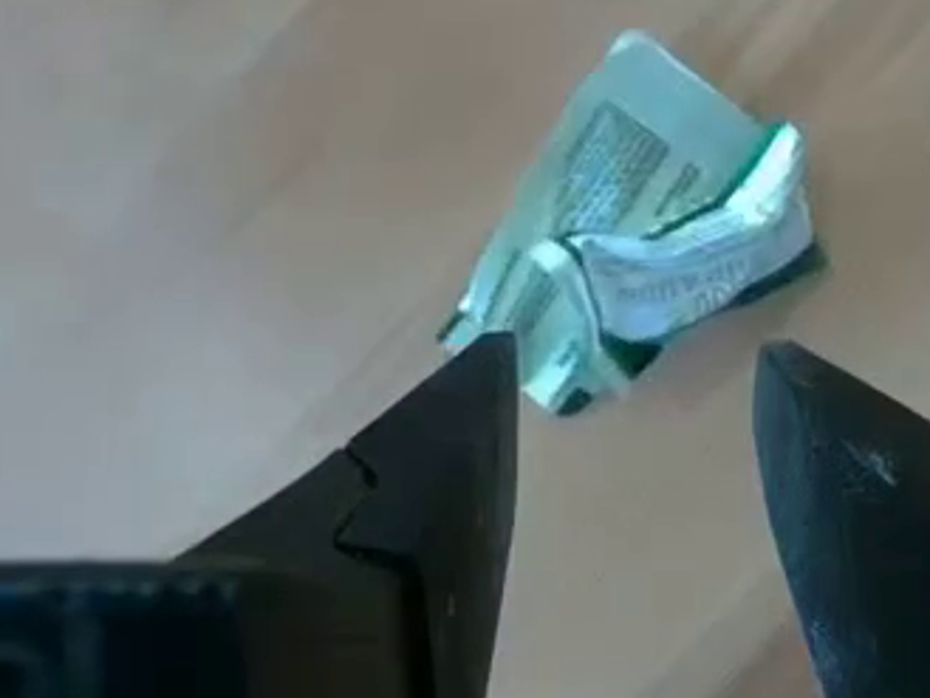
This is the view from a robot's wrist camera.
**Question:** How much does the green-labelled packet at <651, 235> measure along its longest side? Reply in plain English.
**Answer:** Measured along its longest side, the green-labelled packet at <651, 235> is about 6.2 centimetres.

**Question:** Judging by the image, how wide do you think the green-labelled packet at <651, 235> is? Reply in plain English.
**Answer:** In reality, the green-labelled packet at <651, 235> is 4.2 centimetres wide.

